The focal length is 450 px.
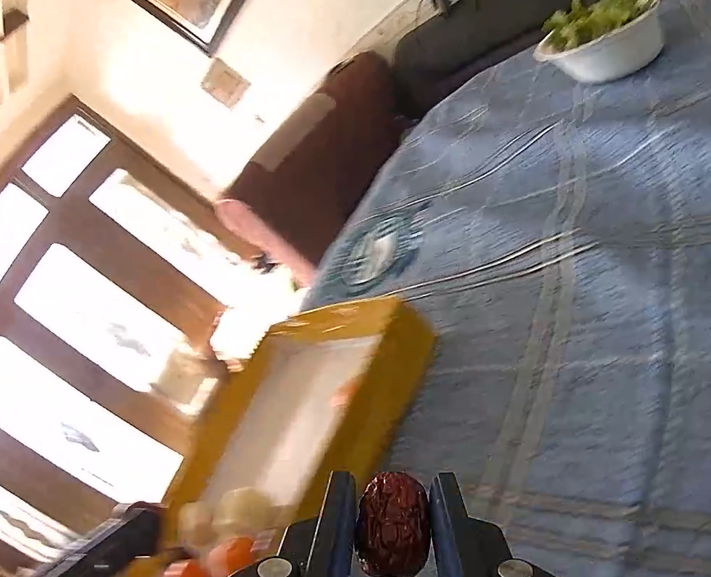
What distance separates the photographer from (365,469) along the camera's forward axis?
0.239 m

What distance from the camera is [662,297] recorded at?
169 mm

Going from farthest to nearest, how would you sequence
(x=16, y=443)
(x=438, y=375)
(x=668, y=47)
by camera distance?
(x=16, y=443), (x=668, y=47), (x=438, y=375)

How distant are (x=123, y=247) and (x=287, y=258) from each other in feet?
6.811

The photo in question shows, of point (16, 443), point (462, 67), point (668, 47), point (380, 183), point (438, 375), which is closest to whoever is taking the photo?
point (438, 375)

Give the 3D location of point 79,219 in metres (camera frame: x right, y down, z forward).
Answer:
(-2.024, -0.593, 2.810)

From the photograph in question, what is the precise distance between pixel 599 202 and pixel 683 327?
0.393 ft

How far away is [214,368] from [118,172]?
5.671 feet

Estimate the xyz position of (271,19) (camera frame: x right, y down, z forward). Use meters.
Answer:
(-0.423, -1.336, 1.861)

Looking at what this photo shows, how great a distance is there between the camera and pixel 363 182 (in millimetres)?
1615

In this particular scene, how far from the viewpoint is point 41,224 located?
2643 millimetres

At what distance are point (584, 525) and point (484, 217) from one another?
0.803ft

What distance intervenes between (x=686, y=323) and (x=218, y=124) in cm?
296.1

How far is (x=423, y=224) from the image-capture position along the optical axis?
40.6 centimetres

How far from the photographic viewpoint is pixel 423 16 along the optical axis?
1.482 meters

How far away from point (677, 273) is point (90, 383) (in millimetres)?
3250

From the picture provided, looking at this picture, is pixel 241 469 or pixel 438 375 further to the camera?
pixel 241 469

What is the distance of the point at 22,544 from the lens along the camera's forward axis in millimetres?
2092

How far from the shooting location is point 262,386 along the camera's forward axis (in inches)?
17.56

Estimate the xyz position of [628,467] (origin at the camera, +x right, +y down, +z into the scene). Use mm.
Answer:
(105, 65, 136)

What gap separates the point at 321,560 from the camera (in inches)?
2.98

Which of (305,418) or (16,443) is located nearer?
(305,418)

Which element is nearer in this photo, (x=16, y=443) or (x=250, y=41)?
(x=250, y=41)
